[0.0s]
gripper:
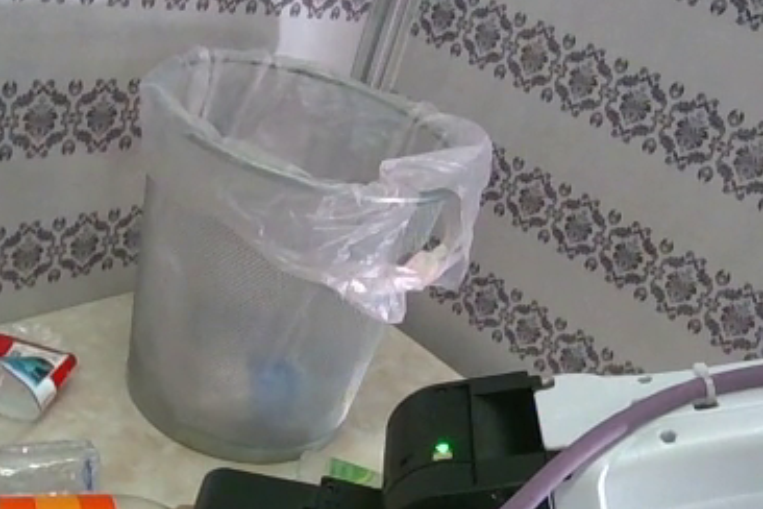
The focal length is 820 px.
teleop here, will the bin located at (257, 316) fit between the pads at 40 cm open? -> Yes.
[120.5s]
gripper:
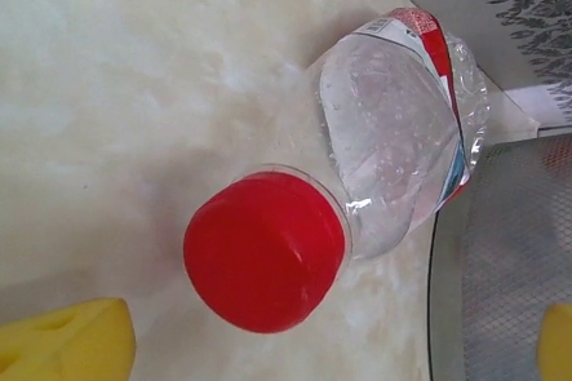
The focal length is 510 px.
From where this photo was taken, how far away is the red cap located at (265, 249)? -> 9.9 cm.
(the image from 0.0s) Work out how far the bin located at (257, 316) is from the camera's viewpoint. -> 62.4 cm.
